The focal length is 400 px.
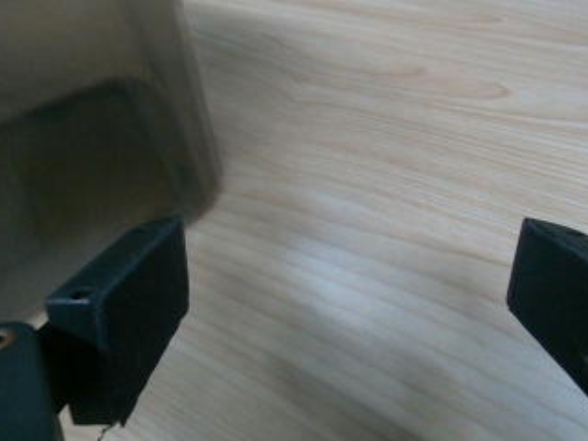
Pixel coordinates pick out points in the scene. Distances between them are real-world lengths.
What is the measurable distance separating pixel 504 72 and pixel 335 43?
0.091m

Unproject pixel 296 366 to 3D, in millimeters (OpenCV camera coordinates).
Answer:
(1, 46, 126)

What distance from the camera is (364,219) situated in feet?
0.507

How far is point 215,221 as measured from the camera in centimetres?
16.2

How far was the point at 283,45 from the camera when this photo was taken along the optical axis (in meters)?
0.230

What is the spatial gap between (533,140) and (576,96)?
3.9 centimetres

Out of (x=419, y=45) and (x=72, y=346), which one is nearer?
(x=72, y=346)

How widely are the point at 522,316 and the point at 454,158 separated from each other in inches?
3.65

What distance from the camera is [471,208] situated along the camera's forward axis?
0.152 metres

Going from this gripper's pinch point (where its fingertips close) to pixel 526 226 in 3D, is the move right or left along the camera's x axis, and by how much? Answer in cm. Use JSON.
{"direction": "right", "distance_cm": 3.9}

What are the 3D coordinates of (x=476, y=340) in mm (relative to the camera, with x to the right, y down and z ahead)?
(58, 38, 123)

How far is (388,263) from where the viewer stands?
142mm

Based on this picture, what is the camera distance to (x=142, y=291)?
0.075 m

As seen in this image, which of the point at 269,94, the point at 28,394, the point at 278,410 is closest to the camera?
the point at 28,394

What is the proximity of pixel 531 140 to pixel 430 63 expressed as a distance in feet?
0.225

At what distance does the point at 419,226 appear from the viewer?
0.150 metres

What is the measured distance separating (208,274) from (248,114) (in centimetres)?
8.8

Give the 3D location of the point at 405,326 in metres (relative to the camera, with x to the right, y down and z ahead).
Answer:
(0.036, 0.034, 0.129)

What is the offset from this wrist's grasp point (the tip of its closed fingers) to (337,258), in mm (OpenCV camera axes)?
(3, 7, 34)

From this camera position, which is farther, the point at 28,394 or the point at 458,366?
the point at 458,366

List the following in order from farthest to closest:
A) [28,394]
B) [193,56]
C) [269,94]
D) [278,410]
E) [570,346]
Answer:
[193,56] > [269,94] > [278,410] > [570,346] > [28,394]

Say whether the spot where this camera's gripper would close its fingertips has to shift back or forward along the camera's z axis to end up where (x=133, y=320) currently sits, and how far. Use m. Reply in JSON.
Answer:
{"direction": "back", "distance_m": 0.040}

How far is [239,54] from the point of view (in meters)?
0.230

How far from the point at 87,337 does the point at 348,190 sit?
4.66 inches

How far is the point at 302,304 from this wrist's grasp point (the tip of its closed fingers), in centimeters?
3.5

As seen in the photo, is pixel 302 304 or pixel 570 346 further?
pixel 302 304

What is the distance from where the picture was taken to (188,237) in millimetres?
159
